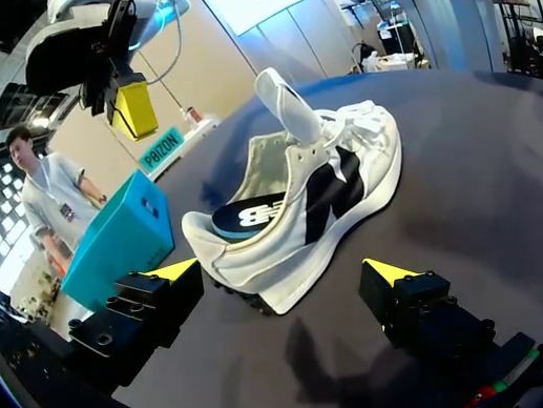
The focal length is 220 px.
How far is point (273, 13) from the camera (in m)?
1.593
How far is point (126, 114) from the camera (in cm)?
12.6
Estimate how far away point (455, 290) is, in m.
0.119
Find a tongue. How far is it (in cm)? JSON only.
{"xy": [285, 107], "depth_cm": 16.0}
